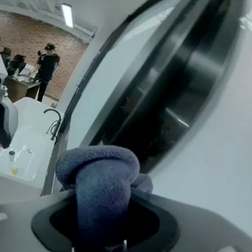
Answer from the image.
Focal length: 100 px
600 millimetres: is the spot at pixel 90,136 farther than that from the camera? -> No.
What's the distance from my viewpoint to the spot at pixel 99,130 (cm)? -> About 22.5 centimetres.
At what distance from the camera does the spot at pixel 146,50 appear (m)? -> About 0.214 metres.
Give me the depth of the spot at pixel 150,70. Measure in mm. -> About 190 millimetres.
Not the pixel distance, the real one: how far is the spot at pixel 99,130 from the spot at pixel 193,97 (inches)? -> About 7.4 inches.
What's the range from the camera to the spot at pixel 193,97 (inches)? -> About 5.6 inches.
